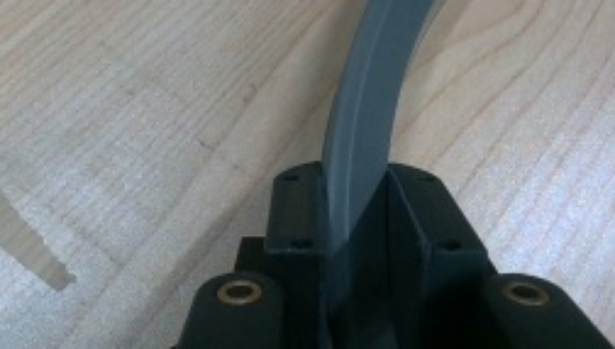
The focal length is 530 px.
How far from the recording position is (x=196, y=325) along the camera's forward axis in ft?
0.21

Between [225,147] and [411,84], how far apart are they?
46mm

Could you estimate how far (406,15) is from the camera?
10.2cm

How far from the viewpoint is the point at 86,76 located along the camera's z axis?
12.0 centimetres

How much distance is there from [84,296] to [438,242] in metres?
0.07

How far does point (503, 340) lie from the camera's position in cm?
6.4

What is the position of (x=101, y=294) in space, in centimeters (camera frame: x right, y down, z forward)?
(-4.2, 2.4, 10.7)

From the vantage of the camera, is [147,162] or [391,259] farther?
[147,162]

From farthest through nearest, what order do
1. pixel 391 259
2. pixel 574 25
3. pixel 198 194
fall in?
1. pixel 574 25
2. pixel 198 194
3. pixel 391 259

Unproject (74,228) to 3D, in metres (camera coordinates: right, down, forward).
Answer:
(-0.049, 0.011, 0.110)

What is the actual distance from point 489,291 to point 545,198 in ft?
0.19

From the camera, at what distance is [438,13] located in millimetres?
131

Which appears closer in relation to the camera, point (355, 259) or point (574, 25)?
point (355, 259)

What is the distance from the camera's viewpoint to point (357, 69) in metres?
0.10

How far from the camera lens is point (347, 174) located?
94mm

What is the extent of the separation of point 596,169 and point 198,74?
0.10 metres

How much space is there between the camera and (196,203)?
11.4cm
